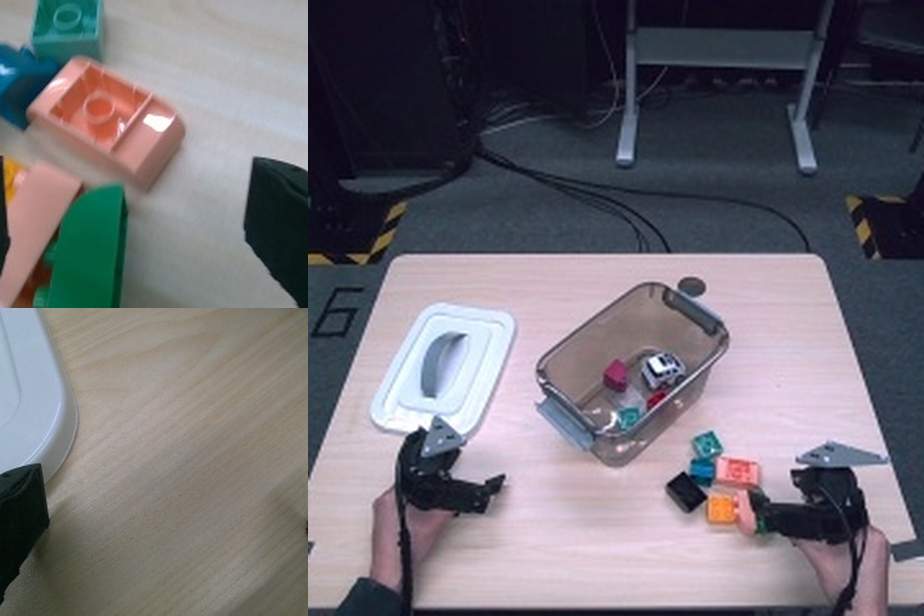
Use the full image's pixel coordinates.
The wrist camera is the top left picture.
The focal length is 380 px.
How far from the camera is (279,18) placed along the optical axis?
0.199m

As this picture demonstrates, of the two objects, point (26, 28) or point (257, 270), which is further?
point (26, 28)

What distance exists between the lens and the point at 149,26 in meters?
0.198

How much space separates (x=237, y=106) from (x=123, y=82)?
55 mm

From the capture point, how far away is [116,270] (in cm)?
12.3

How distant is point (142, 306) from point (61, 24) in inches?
5.05

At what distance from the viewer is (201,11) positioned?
20.2cm

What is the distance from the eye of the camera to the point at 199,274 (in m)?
0.146

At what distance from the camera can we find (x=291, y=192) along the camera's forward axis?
0.084m

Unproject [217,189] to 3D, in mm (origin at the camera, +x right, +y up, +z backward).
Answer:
(25, -15, -160)

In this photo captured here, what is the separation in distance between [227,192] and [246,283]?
0.115 feet

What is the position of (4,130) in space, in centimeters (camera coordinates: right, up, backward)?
(-7.1, 1.1, -17.1)

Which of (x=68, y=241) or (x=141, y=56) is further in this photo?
(x=141, y=56)

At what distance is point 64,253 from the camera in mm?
117

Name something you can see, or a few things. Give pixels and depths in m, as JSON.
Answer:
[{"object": "green block", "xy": [90, 260], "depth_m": 0.116}]

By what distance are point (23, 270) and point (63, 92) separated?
0.244 feet

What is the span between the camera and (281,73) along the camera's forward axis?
0.185m
